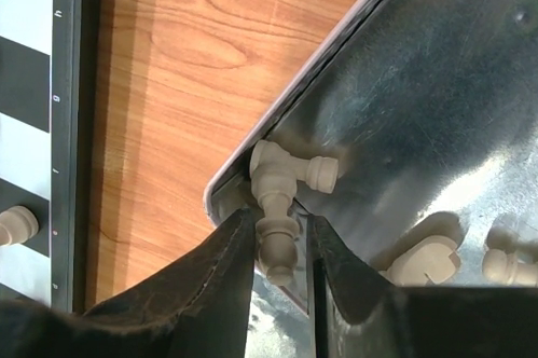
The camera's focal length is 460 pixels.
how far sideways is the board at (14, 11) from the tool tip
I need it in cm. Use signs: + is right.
-10.7
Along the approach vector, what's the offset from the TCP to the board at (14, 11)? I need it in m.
0.082
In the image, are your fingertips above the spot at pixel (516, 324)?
yes
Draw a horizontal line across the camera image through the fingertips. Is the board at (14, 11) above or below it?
above
